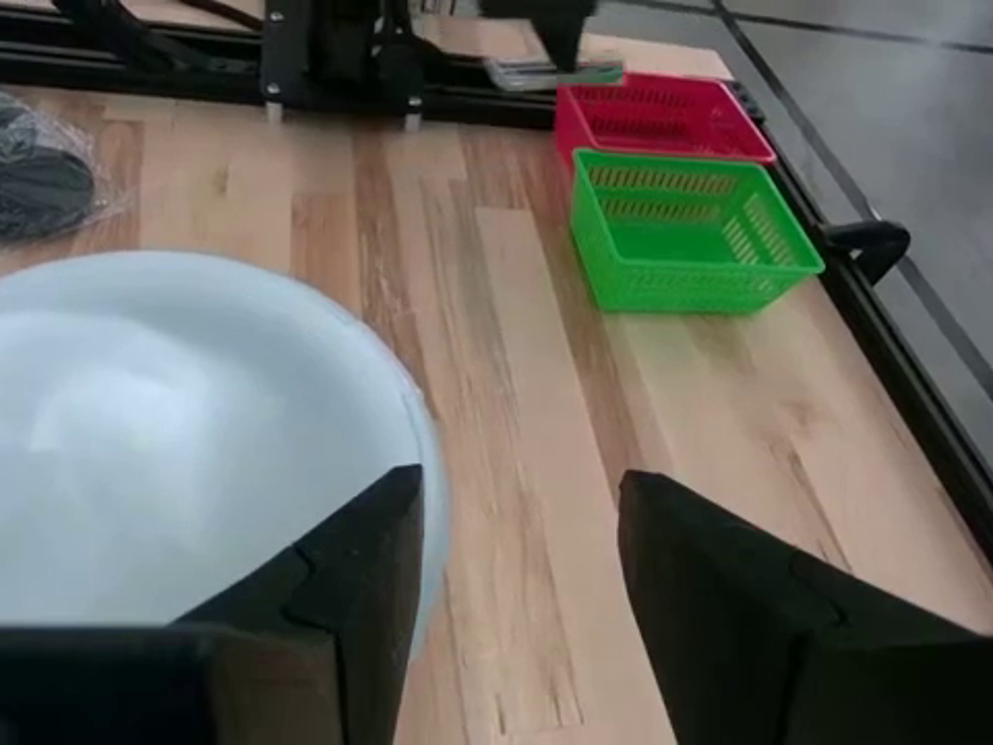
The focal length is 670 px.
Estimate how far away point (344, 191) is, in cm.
48.2
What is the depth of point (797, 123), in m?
2.550
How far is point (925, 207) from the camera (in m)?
2.352
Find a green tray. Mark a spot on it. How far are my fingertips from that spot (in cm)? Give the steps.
Where the fingertips would meet: at (524, 490), depth ≈ 10.9 cm
Green tray: at (694, 245), depth ≈ 52.3 cm
Forward = object depth - fingertip depth = 52.3 - 10.9 = 41.4 cm
Right of the fingertips ≈ 17.3 cm
Down from the fingertips ≈ -12.1 cm
Straight-line distance = sqrt(forward^2 + right^2 + down^2) = sqrt(41.4^2 + 17.3^2 + (-12.1)^2) = 46.5 cm
